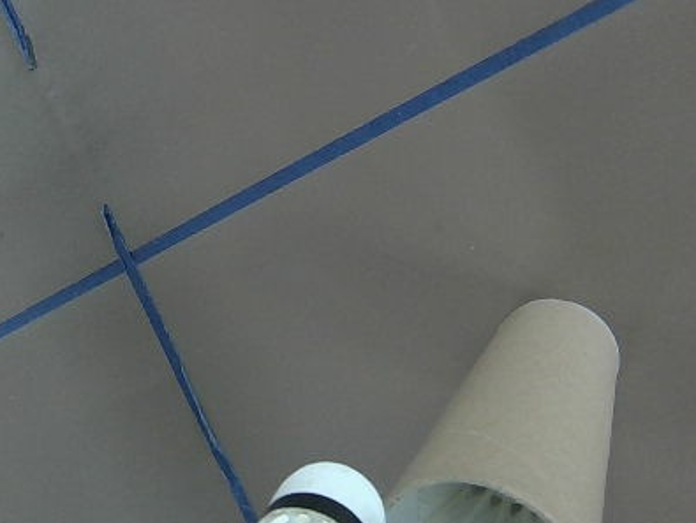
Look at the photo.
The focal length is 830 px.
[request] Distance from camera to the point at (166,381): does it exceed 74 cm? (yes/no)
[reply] No
